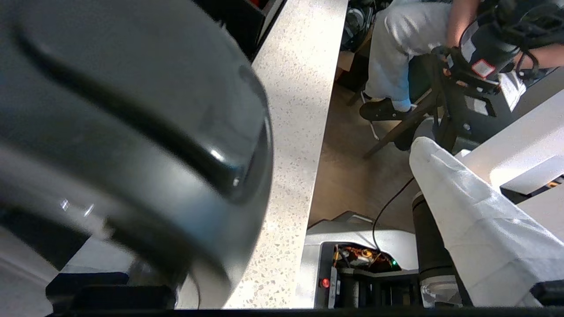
1. Is the distance from the camera to the surface at (322, 176) greater than the distance to the surface at (444, 134)? Return a boolean.
True
2. What distance separates the surface at (398, 22) from the camera?
113.4 cm
3. So how far away from us is the surface at (350, 90) in this picture?
179.0 cm
4. what depth is the surface at (370, 64) at
134.9 cm
5. Find the distance between the surface at (349, 238) and the camera.
102.1 cm
6. Can you tell how far the surface at (289, 241) is from the camera?
27.2 cm
7. How far apart, point to point, are the surface at (350, 90) and the surface at (322, 176)?
69.9 cm
